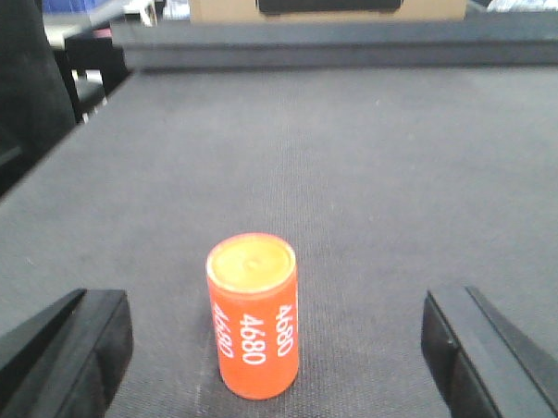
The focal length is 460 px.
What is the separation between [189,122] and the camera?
587 mm

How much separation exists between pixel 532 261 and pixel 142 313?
28.5cm

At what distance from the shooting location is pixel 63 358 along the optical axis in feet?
0.297

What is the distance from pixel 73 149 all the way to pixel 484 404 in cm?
53.9

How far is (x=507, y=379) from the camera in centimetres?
8.2

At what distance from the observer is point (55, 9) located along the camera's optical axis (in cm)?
123.4

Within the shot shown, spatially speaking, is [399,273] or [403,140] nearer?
[399,273]

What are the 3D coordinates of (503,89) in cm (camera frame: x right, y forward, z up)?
(32.4, 66.2, 17.3)

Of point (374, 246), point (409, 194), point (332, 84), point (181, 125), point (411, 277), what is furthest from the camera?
point (332, 84)

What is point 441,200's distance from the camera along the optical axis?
420mm

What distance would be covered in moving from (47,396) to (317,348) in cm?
21.7

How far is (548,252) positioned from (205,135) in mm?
374

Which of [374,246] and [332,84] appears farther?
[332,84]

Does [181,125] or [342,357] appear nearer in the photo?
[342,357]

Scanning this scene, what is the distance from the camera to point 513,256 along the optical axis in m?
0.353

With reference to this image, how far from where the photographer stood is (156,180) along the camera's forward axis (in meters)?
0.461

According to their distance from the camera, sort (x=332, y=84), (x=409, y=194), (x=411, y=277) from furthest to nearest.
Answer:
(x=332, y=84), (x=409, y=194), (x=411, y=277)

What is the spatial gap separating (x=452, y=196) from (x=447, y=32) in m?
0.412

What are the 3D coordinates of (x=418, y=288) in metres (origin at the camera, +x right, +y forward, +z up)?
(0.097, 0.325, -0.056)

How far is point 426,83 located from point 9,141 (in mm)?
736

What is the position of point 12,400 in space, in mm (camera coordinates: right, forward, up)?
(-45, 78, -32)

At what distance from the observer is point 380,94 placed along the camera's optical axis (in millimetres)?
652

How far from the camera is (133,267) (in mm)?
349
